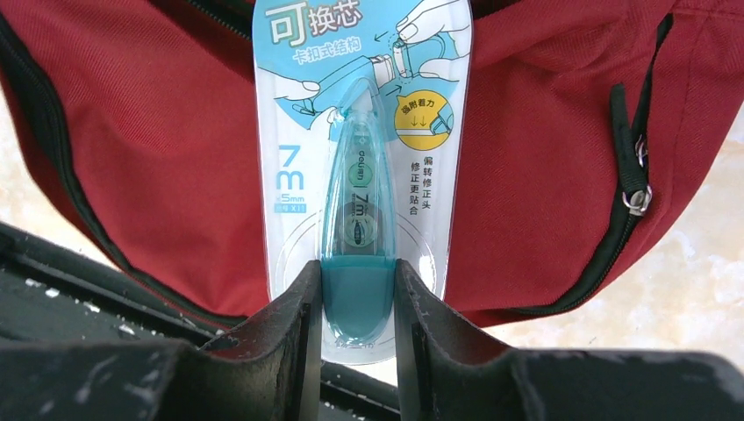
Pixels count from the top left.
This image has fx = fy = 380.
[request] Jaw opening for the blister-packed correction tape @ x=357, y=240? I need it in cm.
[reply] 2.5 cm
[request] What is the real-world size of the blister-packed correction tape @ x=357, y=240 at its longest? I need it in cm.
[reply] 9.6 cm
[request] Along the viewing direction, how far away is the blister-packed correction tape @ x=357, y=240? I need it in cm.
[reply] 13.3 cm
